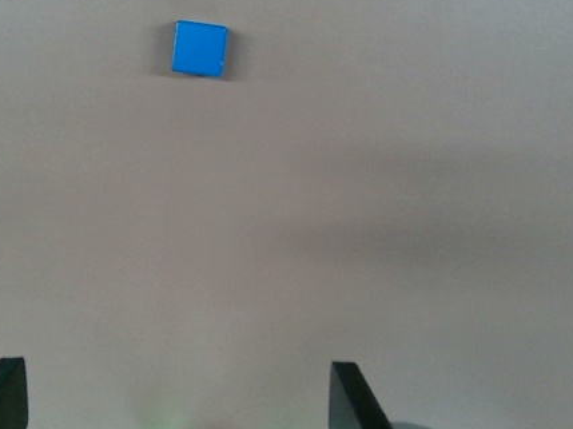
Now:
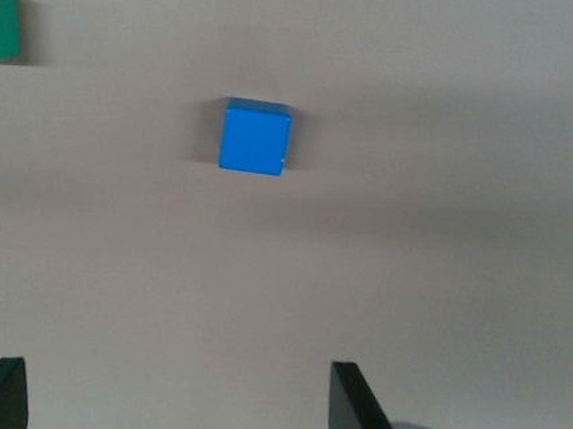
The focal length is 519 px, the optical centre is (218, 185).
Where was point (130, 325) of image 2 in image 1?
[102, 222]
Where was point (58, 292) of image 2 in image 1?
[40, 194]
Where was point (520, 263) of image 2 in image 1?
[416, 157]
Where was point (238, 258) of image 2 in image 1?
[191, 159]
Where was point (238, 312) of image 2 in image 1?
[192, 207]
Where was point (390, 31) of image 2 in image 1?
out of view
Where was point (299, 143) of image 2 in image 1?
[236, 58]
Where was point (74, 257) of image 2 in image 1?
[54, 162]
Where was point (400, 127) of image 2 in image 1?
[314, 44]
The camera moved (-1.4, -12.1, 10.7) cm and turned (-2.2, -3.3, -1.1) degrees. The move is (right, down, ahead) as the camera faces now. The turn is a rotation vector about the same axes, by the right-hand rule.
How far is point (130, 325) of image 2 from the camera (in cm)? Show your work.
Match in image 1: (102, 222)
Lens distortion: small
Corrected for the turn = (102, 222) rotated by (2.2, 3.3, 1.1) degrees = (133, 200)
Parallax in y = 200 - 325 = -125 px
Pixels from centre = 200 - 185 = 15 px
Depth = (focal length · move down - pixels from centre · move ahead) / parallax = (519 · (-12.1) - 15 · 10.7) / (-125) = (-6279.9 - 160.5) / (-125) = -6440.4 / (-125) = 51.5 cm
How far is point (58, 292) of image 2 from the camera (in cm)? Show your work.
Match in image 1: (40, 194)
Lens distortion: small
Corrected for the turn = (40, 194) rotated by (2.2, 3.3, 1.1) degrees = (73, 171)
Parallax in y = 171 - 292 = -121 px
Pixels from centre = 171 - 185 = -14 px
Depth = (focal length · move down - pixels from centre · move ahead) / parallax = (519 · (-12.1) - (-14) · 10.7) / (-121) = (-6279.9 - (-149.8)) / (-121) = -6130.1 / (-121) = 50.7 cm
